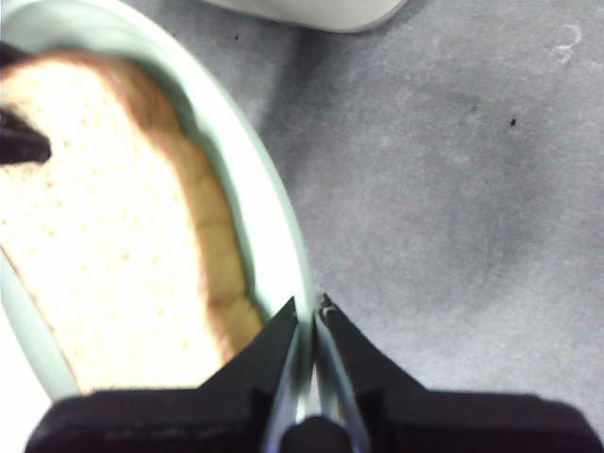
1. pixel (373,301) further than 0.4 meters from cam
No
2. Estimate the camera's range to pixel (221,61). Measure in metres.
0.347
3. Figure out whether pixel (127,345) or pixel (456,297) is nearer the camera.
pixel (127,345)
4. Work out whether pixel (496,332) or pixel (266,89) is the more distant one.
pixel (266,89)
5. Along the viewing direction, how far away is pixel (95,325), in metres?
0.176
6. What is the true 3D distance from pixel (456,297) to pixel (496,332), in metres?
0.029
